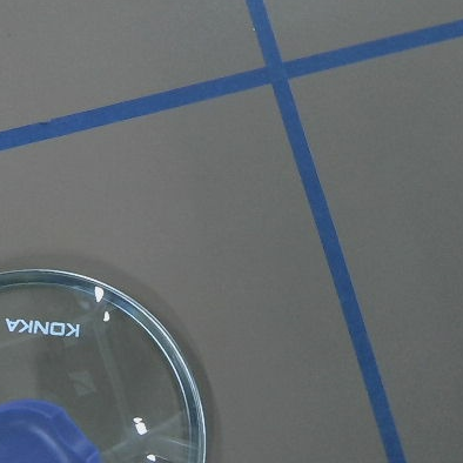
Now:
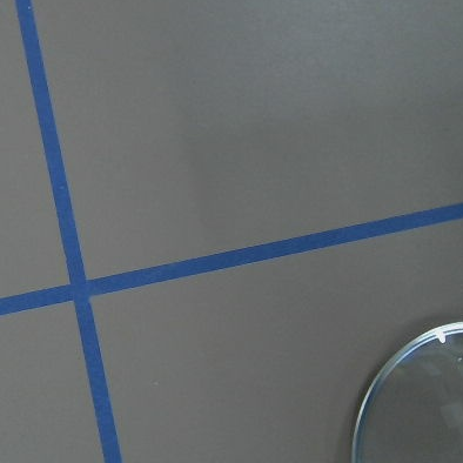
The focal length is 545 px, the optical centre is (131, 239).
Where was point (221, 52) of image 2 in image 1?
out of view
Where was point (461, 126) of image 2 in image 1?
[31, 28]
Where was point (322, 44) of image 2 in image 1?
out of view
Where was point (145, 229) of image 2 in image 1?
out of view
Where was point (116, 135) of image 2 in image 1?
out of view
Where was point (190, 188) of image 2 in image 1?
out of view
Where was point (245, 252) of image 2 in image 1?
out of view
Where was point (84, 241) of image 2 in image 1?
out of view
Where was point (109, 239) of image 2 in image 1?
out of view
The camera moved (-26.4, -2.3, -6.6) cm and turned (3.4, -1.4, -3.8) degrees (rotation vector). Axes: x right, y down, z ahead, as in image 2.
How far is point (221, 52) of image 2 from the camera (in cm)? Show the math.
In image 1: out of view, so can't triangulate
Estimated depth: about 36.1 cm
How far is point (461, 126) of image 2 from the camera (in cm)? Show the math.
In image 1: (31, 28)
Lens distortion: small
Corrected for the turn = (31, 28) rotated by (-3.4, 1.4, 3.8) degrees = (59, 60)
Parallax in x = 59 - 461 = -402 px
Pixels from centre = 59 - 131 = -72 px
Depth = (focal length * move right - pixels from centre * move ahead) / parallax = (545 * (-26.4) - (-72) * (-6.6)) / (-402) = (-14388 - 475.2) / (-402) = -14863.2 / (-402) = 37.0 cm
